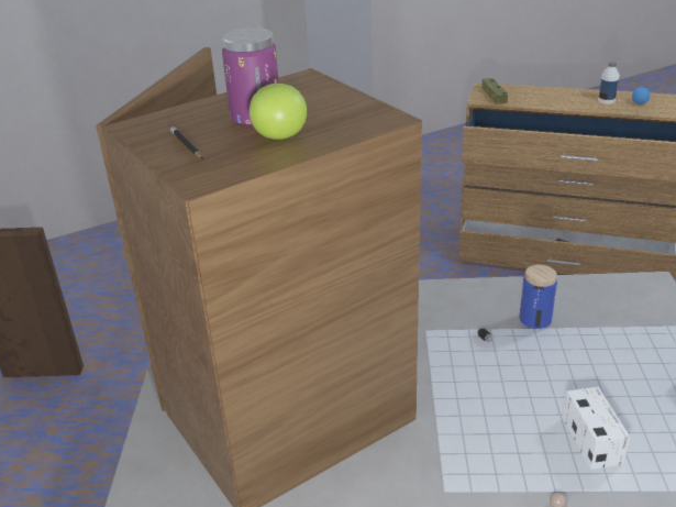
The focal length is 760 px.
In camera coordinates, point <311, 367> has a depth of 1.22 m.
In camera coordinates, the box at <595, 428> has a depth of 1.33 m.
In camera coordinates, the jar at <247, 68> has a depth of 1.09 m.
In camera coordinates, point <288, 195> has a depth of 1.04 m.
In camera coordinates, point <338, 161> has a depth of 1.07 m.
In camera coordinates, point <392, 212> has a depth of 1.18 m.
